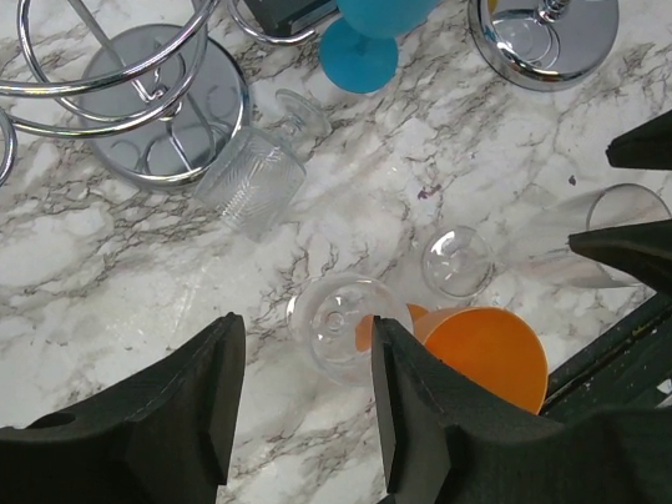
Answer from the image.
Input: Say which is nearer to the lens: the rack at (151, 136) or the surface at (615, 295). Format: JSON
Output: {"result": "rack at (151, 136)"}
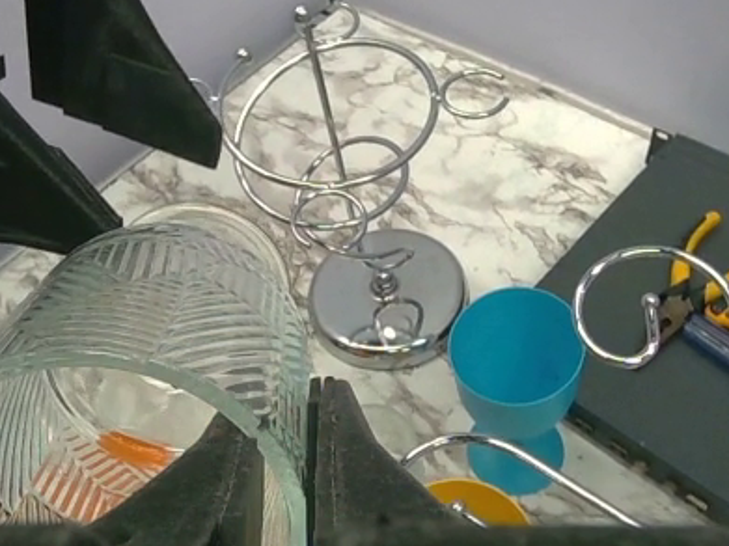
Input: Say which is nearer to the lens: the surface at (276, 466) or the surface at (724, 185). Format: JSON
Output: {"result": "surface at (276, 466)"}
